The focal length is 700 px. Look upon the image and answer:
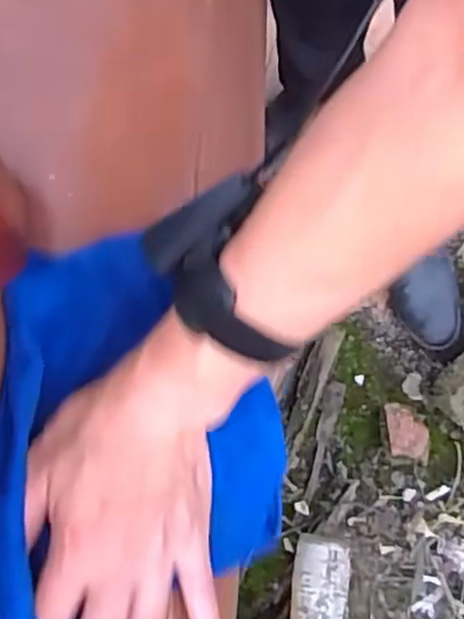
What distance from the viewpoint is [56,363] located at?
0.40m

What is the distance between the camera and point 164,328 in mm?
356

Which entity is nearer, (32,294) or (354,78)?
(354,78)

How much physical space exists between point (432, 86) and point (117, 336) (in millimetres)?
230

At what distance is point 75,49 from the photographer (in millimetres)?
500

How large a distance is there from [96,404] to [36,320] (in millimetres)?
66

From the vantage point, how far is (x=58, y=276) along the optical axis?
0.42 meters

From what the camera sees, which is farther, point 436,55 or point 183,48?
point 183,48

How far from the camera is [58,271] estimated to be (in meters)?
0.42

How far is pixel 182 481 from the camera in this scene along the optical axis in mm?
380

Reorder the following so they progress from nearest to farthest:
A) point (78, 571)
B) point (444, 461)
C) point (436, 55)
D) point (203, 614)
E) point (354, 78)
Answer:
point (436, 55)
point (354, 78)
point (78, 571)
point (203, 614)
point (444, 461)

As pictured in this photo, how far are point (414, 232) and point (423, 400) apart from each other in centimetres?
72.8

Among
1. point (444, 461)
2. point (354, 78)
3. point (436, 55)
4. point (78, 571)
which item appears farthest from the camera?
point (444, 461)

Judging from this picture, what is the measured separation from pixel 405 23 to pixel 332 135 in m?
0.05

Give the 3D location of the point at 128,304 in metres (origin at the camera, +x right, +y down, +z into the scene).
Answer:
(-0.061, -0.003, 0.419)

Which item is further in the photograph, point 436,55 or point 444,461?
point 444,461

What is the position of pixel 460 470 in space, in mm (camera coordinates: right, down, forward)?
(307, 215, 942)

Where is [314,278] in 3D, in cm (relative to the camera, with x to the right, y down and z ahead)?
(3.7, -1.4, 31.3)

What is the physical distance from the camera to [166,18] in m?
0.51

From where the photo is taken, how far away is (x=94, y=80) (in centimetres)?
49.8

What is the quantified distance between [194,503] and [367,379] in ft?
2.15

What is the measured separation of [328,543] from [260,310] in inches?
23.86

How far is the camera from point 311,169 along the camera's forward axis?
301 mm
